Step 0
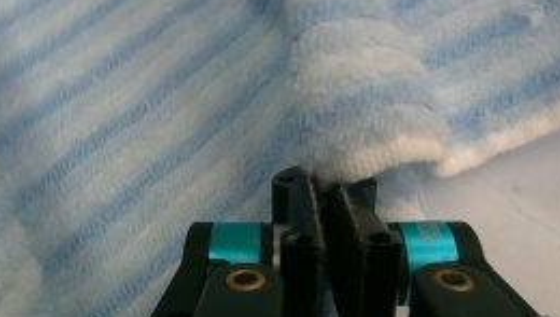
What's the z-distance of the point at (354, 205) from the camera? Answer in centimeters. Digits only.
8.4
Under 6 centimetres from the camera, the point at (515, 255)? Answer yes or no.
no
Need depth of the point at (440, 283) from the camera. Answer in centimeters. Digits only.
6.6
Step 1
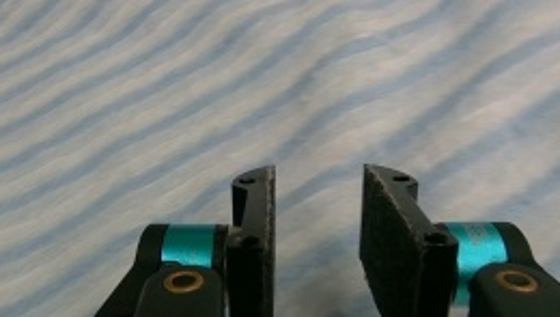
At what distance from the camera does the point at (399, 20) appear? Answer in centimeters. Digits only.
18.0
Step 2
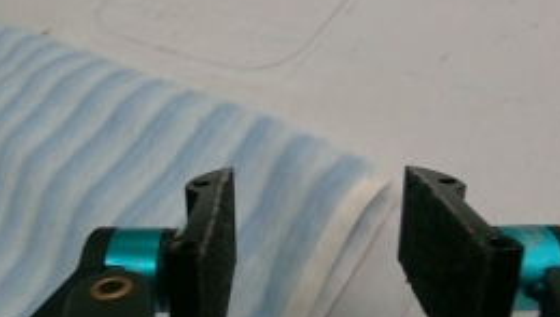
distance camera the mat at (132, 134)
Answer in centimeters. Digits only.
20.8
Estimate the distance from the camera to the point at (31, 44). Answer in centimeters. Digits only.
27.3
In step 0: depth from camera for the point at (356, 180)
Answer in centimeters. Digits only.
9.3
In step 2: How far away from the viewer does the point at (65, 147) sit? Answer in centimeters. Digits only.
21.2
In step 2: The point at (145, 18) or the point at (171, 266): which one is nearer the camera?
point at (171, 266)
